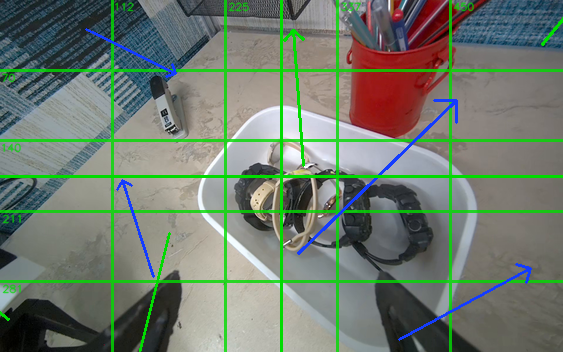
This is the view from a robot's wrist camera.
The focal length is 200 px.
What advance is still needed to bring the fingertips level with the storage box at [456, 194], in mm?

roughly 78mm

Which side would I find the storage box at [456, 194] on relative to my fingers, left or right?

right

